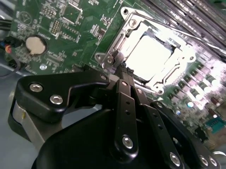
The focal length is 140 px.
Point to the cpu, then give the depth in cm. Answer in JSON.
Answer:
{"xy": [148, 56], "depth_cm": 15.5}

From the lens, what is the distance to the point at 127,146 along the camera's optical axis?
61 millimetres

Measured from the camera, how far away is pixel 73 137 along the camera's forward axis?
2.41 inches

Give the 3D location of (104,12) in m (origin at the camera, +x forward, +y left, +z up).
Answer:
(0.140, 0.008, 0.072)

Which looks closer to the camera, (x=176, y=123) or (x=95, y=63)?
(x=176, y=123)

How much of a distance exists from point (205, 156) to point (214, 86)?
0.138 meters

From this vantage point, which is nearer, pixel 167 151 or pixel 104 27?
pixel 167 151

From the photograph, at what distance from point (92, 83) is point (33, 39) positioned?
0.097 metres

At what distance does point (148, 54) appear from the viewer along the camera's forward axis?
0.154 metres

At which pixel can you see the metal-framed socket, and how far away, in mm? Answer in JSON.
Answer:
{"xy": [117, 41], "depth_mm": 150}

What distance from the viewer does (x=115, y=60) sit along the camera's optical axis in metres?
0.160

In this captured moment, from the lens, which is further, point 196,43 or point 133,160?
point 196,43

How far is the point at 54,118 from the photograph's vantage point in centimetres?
7.0

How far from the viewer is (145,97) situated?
119 mm

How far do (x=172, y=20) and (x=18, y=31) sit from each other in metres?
0.163

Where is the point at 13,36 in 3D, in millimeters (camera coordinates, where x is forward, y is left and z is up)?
(152, 108, 53)

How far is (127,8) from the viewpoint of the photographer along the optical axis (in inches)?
5.40

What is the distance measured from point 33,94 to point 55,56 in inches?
4.18

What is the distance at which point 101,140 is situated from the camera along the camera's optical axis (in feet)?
0.217
